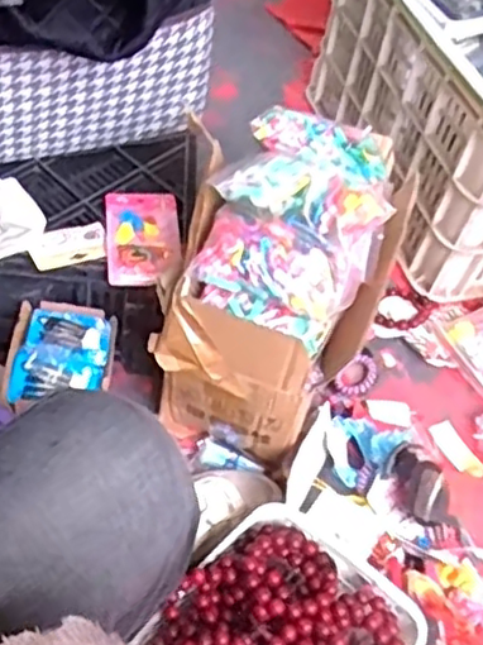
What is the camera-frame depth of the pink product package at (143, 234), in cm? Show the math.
Edge pixels: (143, 193), (143, 286)
Actual size across the view ≈ 10.2 cm
Apparent size = 286 - 193 = 93 px
Focal length ≈ 800 px
Distance from the camera = focal length × actual size / apparent size = 800 × 10.2 / 93 = 87.7 cm
